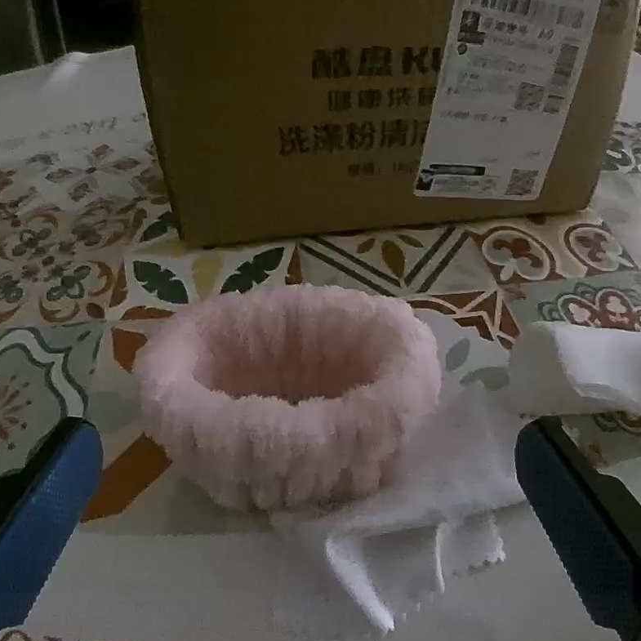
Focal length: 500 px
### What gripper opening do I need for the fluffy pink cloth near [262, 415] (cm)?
8.1 cm

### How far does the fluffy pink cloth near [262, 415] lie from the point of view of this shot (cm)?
12.0 cm

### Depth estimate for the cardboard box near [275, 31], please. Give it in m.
0.177 m

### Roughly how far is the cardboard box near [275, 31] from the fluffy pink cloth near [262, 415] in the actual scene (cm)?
14.1 cm

